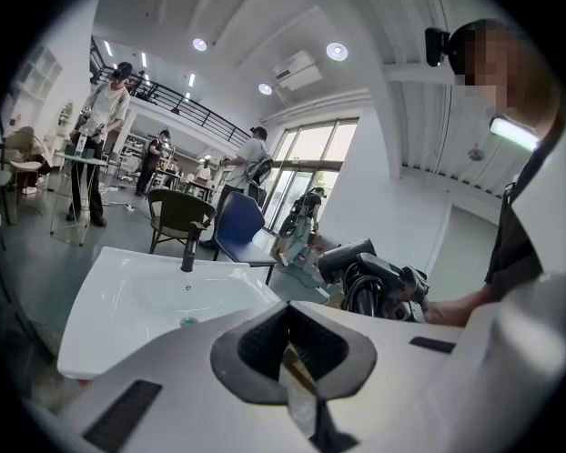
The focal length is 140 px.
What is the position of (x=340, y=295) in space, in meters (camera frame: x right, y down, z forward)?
(0.974, 1.160, 2.067)

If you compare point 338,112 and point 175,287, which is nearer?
point 175,287

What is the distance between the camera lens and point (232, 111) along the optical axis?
4495 mm

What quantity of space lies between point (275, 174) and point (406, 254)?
15.003 feet

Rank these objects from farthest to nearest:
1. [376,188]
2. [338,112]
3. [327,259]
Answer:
[338,112] → [376,188] → [327,259]

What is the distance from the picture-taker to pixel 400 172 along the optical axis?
2.00 metres

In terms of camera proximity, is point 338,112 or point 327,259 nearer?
point 327,259

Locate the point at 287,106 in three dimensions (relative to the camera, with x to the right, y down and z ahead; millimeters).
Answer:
(147, -4710, 4429)

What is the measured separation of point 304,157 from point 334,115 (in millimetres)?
1698

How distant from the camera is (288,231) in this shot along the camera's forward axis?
243.5 cm

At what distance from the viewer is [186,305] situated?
0.997 feet

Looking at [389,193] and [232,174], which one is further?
[389,193]

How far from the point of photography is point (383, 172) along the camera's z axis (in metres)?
2.25

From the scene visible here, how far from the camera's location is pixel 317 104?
11.698 feet

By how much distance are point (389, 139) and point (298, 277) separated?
2.38 meters

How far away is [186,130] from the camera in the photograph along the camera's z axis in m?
3.89

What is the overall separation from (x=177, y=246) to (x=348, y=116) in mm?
5132

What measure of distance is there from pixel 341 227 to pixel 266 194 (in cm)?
297.5

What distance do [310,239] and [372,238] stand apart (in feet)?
3.95

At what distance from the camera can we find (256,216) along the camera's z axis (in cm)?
122.7

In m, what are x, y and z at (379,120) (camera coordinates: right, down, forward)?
(1.150, -1.280, 1.201)

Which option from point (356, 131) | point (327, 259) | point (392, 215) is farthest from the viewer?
point (356, 131)

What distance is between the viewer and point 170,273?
369 mm
